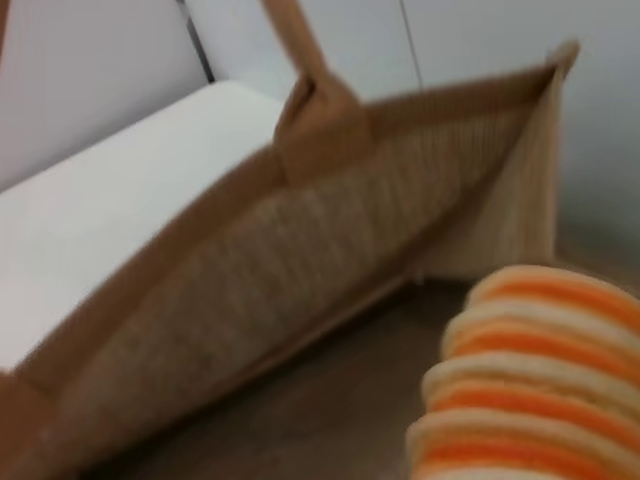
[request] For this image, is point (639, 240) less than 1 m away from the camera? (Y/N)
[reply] Y
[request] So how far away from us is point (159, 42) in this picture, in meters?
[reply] 0.948 m from the camera.
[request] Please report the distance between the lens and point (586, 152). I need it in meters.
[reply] About 0.526 m from the camera.
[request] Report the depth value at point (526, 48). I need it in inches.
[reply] The depth is 20.1 in.
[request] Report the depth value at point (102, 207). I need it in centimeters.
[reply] Approximately 81.2 cm.
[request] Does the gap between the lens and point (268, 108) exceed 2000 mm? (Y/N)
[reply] N
